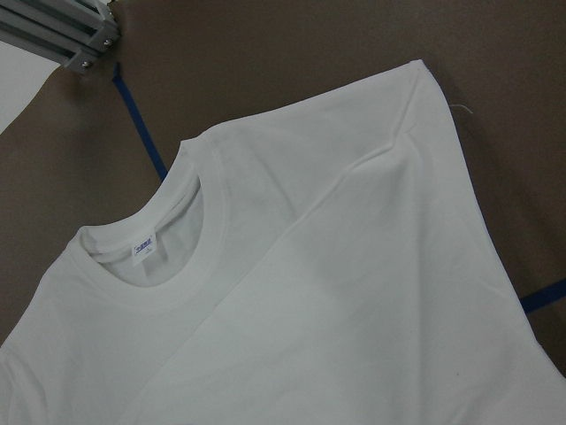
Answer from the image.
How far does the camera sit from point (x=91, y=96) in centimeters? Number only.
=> 41.9
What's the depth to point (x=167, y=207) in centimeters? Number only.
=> 37.5
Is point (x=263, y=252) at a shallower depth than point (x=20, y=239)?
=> yes
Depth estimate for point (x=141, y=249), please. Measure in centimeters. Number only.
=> 37.4
